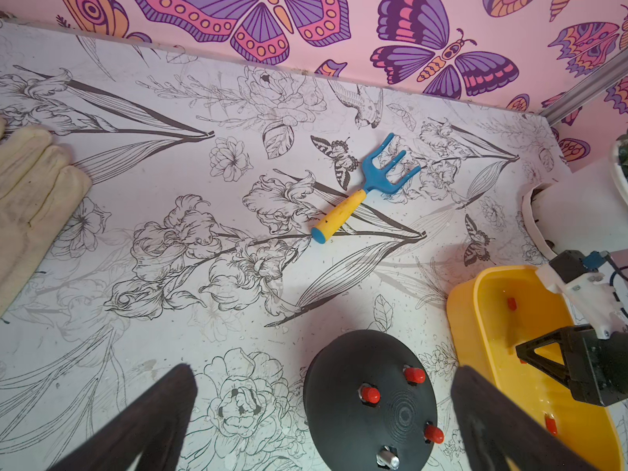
Relative to the gripper, how far over to the left or right is the dome at (371,393)? -> The lateral shift required before the jaws line up with the dome at (371,393) is 34 mm to the right.
Depth of the dome at (371,393) from the viewer? -> The camera is separated from the dome at (371,393) by 195 mm.
